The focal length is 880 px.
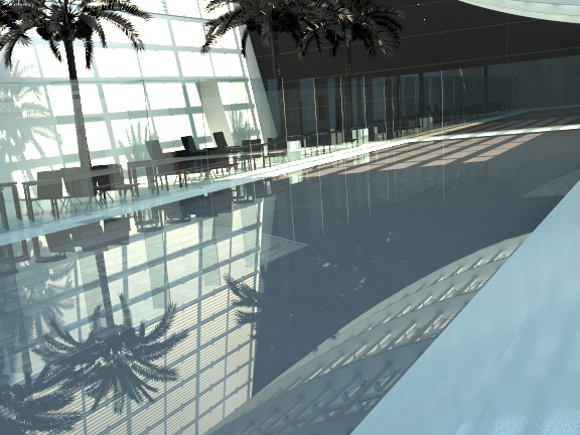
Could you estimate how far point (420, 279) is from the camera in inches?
343

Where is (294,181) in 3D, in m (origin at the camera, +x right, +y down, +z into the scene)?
(0.11, -0.85, 23.01)

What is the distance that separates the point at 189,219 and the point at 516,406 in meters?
12.1

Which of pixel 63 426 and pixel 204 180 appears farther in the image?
pixel 204 180

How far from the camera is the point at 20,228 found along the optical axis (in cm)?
1693

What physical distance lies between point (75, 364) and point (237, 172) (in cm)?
1960

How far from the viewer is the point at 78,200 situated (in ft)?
61.5

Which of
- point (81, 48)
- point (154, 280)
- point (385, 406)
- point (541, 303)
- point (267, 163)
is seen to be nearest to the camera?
point (385, 406)

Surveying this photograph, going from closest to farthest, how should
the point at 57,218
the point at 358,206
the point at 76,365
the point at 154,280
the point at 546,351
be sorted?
the point at 546,351 < the point at 76,365 < the point at 154,280 < the point at 358,206 < the point at 57,218

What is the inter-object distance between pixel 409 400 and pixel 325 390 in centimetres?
59

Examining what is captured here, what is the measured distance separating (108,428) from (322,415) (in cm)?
126

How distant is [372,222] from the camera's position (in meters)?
13.5

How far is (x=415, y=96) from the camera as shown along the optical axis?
4062 cm

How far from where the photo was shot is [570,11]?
32984mm

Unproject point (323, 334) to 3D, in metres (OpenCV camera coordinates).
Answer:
(0.27, 0.89, 6.80)

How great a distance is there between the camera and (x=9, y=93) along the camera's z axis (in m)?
17.0

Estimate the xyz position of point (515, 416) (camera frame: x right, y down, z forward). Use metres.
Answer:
(1.17, 1.01, 4.51)

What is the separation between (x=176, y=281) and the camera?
9810 millimetres

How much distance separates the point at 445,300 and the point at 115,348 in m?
2.84

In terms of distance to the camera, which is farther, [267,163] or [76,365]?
[267,163]

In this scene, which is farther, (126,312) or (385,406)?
(126,312)

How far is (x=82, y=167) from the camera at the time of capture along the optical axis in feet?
62.2

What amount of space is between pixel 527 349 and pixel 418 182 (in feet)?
45.1
